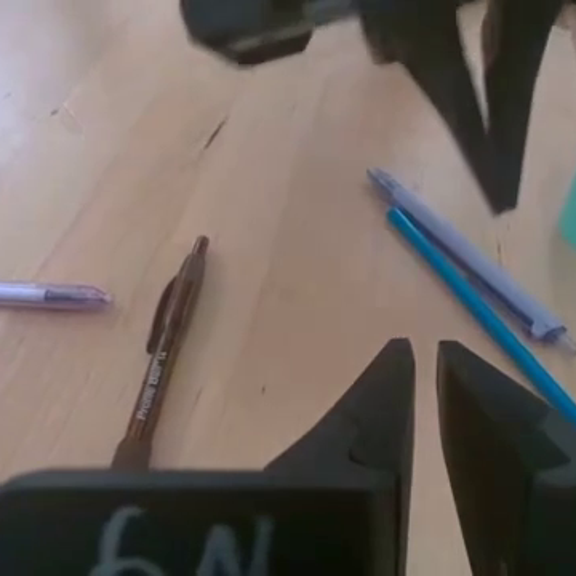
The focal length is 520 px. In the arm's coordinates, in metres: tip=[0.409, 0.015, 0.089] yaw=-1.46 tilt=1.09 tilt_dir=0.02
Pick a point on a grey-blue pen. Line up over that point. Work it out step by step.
Grey-blue pen: at (471, 264)
Spot straight below the gripper: (349, 524)
Error right in the image ≈ 0.056 m
Error up in the image ≈ 0.120 m
Image right, in the arm's axes = (cos(yaw), sin(yaw)) = (cos(-1.46), sin(-1.46)) = (0.111, -0.994)
Image up, in the arm's axes = (-sin(yaw), cos(yaw)) = (0.994, 0.111)
Move = error right × image right + error up × image up = 0.056 × (0.111, -0.994) + 0.120 × (0.994, 0.111) = (0.125, -0.042) m
New position = tip + move = (0.409, 0.015) + (0.125, -0.042) = (0.534, -0.027) m
Length of the move = √(0.125² + (-0.042)²) = 0.132 m
Lined up already (within 0.02 m)? 0.132 ≥ 0.02, so no
